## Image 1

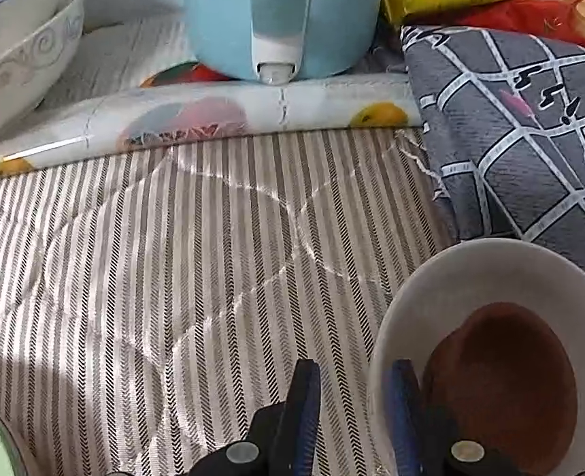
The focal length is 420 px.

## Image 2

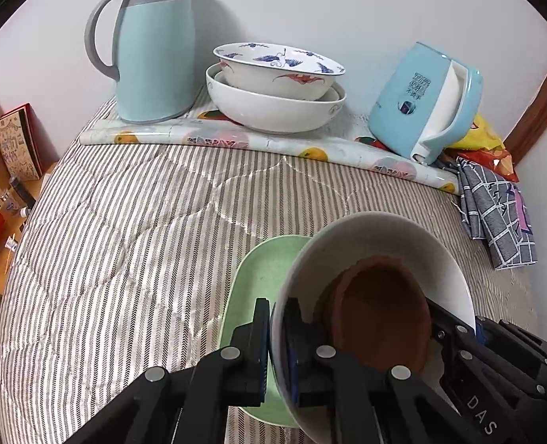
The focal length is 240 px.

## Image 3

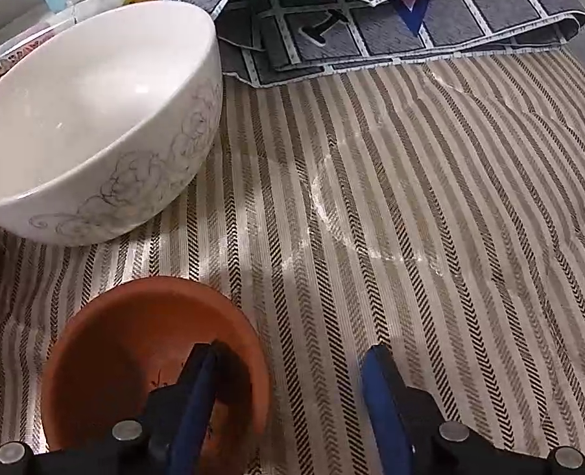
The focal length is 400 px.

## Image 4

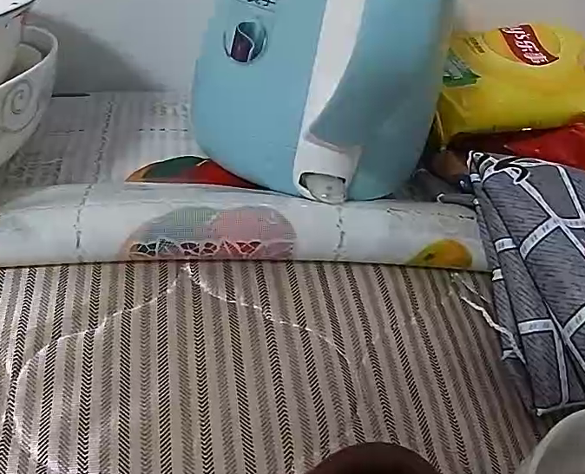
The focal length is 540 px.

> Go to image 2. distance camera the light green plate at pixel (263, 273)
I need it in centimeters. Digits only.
18
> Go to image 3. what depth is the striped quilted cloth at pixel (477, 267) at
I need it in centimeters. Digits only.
14
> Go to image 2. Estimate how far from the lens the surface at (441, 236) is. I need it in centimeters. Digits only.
29
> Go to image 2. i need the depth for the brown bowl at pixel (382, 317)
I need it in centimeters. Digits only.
12
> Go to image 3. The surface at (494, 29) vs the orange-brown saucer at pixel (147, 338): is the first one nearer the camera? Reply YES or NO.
NO.
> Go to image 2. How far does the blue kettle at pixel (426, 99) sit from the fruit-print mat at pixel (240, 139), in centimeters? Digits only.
28
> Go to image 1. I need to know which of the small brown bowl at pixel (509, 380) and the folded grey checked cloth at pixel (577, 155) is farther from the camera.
folded grey checked cloth
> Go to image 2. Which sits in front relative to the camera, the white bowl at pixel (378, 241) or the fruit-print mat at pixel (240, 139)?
white bowl
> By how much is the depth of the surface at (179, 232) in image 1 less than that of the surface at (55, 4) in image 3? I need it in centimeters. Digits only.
7
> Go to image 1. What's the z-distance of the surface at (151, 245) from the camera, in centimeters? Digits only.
22
